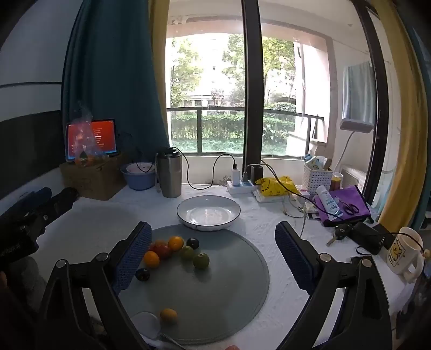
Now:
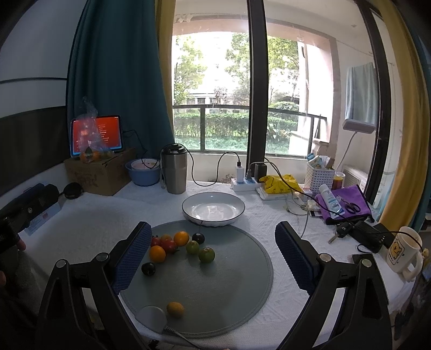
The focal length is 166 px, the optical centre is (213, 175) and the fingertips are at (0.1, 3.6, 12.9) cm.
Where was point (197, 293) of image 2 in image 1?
[191, 299]
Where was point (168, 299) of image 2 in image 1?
[161, 305]
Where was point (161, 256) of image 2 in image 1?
[155, 262]
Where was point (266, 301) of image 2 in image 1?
[262, 307]
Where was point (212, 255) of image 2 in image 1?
[207, 260]
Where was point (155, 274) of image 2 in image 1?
[149, 280]
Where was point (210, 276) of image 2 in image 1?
[205, 281]
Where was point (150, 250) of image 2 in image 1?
[145, 255]
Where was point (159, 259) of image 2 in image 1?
[153, 264]
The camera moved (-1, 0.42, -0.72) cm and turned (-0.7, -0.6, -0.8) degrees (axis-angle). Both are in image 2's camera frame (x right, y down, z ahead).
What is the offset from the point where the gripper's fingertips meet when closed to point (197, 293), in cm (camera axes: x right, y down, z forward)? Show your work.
Match in image 1: (191, 299)
Lens distortion: too large to triangulate
Depth ≈ 23.0 cm
Right of the camera ≈ -2.7 cm
Down from the camera ≈ 20.1 cm
From the fingertips = (right, down, depth) - fingertips = (-2.7, 20.1, 23.0) - (0.1, 3.6, 12.9) = (-2.8, 16.5, 10.1) cm
Between the fingers? no
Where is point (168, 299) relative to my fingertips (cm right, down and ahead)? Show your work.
Match in image 1: (161, 305)
Lens distortion: too large to triangulate
Depth ≈ 21.3 cm
Right of the camera ≈ -7.5 cm
Down from the camera ≈ 20.6 cm
From the fingertips = (right, down, depth) - fingertips = (-7.5, 20.6, 21.3) - (0.1, 3.6, 12.9) = (-7.6, 17.0, 8.4) cm
Between the fingers? no
